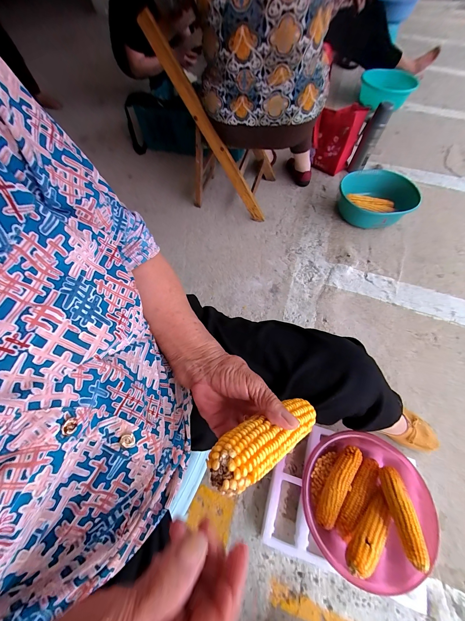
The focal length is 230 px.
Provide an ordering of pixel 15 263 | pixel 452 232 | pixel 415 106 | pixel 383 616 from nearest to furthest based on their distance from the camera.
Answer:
1. pixel 15 263
2. pixel 383 616
3. pixel 452 232
4. pixel 415 106

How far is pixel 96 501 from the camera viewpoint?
7.59 inches

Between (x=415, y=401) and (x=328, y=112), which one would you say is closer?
(x=415, y=401)

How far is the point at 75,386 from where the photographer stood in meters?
0.179

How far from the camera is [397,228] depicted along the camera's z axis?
1.076 metres

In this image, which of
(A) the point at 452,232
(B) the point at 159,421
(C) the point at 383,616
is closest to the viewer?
(B) the point at 159,421

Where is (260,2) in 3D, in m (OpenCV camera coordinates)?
(0.066, -0.730, 0.556)

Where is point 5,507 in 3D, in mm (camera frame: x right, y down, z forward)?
(-128, 111, 132)

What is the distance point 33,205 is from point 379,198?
1.302 meters

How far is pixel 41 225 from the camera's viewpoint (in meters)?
0.158

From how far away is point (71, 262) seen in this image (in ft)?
0.609

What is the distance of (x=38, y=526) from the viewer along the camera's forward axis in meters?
0.170

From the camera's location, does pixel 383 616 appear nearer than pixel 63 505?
No

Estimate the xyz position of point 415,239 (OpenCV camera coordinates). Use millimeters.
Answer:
(811, -311, 1034)

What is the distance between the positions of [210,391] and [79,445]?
0.123 metres

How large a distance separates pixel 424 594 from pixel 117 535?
0.669m

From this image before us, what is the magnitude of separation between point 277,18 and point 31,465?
37.70 inches

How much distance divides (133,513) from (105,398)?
11.7cm

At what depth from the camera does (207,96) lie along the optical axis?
0.742m

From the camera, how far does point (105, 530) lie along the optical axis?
0.645 ft

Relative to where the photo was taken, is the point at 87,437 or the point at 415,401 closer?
the point at 87,437

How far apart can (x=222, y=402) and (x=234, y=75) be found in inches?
34.21

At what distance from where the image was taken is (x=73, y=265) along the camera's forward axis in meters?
0.189
